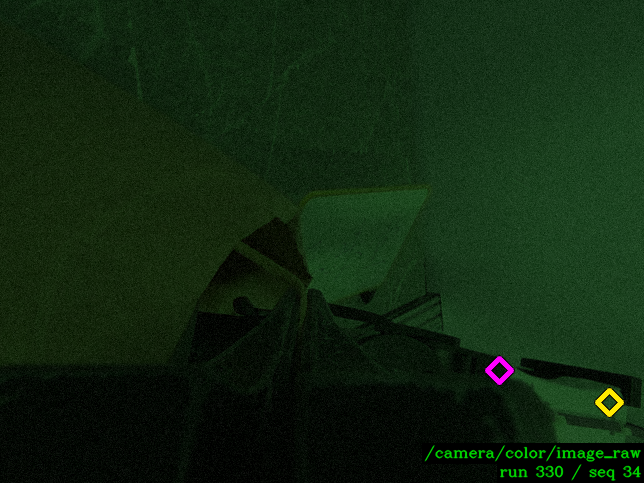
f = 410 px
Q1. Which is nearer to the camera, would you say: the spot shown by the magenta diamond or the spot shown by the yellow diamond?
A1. I'd say the spot shown by the magenta diamond.

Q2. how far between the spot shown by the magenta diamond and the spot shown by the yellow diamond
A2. Just about 5.8 in.

